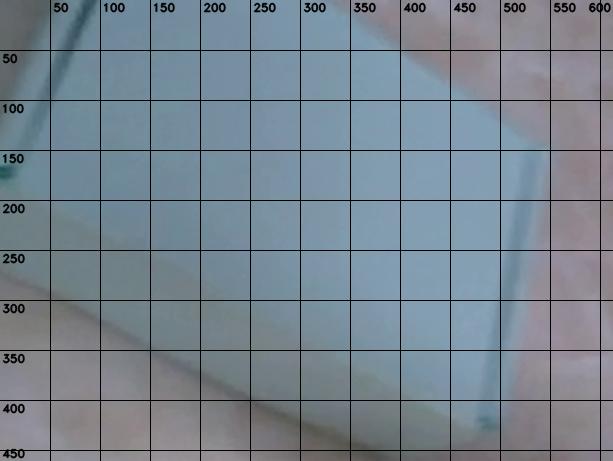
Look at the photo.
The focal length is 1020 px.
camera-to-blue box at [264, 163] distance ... 26.5 centimetres.
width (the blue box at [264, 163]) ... 15.3 centimetres.
